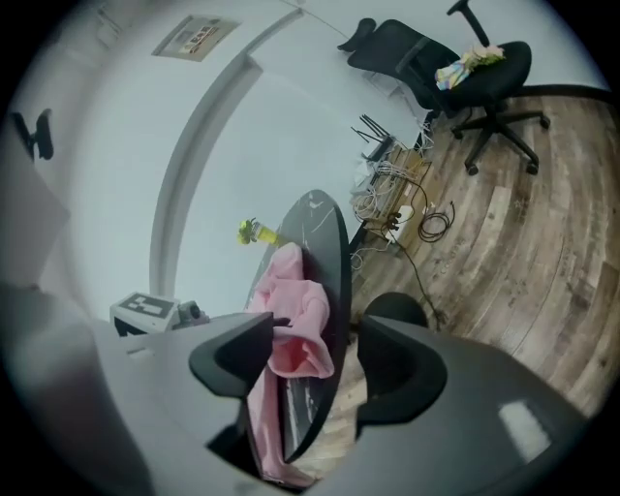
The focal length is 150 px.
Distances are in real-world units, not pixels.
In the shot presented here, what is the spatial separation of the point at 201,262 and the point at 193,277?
0.584ft

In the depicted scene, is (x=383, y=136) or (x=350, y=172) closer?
(x=383, y=136)

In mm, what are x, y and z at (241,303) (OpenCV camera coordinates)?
(-631, 519, 1140)

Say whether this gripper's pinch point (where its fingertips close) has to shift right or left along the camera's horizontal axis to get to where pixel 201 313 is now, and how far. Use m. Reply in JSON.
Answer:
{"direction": "left", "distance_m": 0.131}

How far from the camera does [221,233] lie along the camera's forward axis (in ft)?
3.024

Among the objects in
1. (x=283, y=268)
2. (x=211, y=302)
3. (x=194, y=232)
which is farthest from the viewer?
(x=211, y=302)

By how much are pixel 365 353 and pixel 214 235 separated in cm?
112.2

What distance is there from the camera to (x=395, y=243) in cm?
78.8

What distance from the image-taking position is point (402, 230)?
753mm

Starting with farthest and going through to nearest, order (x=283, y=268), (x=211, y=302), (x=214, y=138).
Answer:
(x=211, y=302)
(x=214, y=138)
(x=283, y=268)

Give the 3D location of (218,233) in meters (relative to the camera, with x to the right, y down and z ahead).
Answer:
(-0.675, -0.072, 0.917)

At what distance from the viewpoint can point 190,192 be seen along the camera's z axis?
2.545ft

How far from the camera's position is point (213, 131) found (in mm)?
682

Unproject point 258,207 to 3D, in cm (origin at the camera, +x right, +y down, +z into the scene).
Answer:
(-37.7, -24.5, 92.8)

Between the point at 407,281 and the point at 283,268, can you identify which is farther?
the point at 407,281

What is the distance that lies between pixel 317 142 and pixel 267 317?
1.077m

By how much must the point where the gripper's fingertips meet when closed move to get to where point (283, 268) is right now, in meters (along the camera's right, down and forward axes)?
(-0.049, -0.008, 0.153)

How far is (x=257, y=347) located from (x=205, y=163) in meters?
1.116

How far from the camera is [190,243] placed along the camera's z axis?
884 millimetres

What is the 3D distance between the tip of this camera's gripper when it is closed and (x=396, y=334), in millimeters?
68

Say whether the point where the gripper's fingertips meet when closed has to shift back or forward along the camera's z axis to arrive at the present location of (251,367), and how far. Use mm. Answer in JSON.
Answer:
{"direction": "back", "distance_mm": 46}

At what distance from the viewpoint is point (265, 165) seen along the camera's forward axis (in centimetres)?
84.8

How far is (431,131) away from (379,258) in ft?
3.833

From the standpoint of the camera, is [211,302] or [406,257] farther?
[211,302]

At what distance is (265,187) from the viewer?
2.943 feet

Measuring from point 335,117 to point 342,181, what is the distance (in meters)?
0.470

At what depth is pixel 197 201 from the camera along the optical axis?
80.9cm
